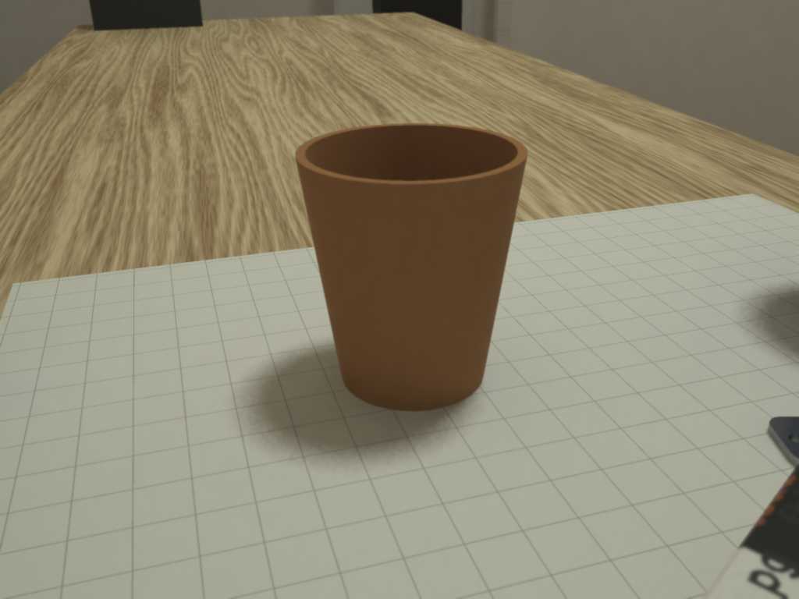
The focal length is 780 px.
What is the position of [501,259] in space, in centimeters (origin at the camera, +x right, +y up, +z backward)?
(3.2, 1.3, -24.4)

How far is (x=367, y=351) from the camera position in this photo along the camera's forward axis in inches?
9.80

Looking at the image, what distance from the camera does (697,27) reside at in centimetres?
269.4

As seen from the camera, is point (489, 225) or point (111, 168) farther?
point (111, 168)

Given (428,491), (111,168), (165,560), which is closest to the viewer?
(165,560)

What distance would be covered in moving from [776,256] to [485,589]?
26.0 cm

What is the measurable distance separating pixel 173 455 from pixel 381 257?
0.088 m

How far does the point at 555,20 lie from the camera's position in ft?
9.342

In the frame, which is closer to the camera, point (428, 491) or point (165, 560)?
point (165, 560)

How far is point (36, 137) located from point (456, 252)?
495 millimetres

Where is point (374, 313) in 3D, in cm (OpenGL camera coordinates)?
(-0.8, -0.4, -23.9)

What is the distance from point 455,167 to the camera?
0.904 ft

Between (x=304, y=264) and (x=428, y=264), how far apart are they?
0.505 ft

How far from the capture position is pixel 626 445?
23.9 centimetres

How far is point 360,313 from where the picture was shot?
24.2cm

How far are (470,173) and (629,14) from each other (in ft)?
9.099

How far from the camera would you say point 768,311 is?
1.050ft

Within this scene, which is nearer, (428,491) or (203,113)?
(428,491)

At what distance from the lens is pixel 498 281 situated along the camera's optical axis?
249 mm

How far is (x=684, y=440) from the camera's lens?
24.1cm

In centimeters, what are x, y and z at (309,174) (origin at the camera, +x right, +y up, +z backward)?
(-2.6, 3.7, -22.9)

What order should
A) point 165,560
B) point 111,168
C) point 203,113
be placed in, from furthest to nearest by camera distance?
point 203,113
point 111,168
point 165,560

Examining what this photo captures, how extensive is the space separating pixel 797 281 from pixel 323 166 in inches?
8.76
